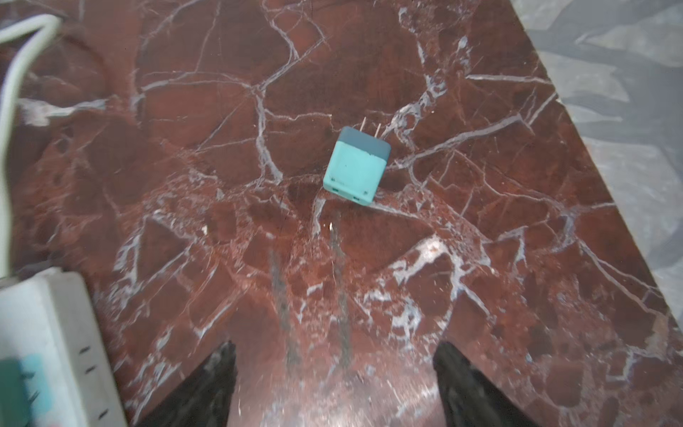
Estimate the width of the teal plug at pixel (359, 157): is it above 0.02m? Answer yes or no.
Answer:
Yes
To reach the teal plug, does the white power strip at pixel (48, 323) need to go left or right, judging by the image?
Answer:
Right
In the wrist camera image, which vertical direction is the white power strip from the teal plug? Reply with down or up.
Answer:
Down
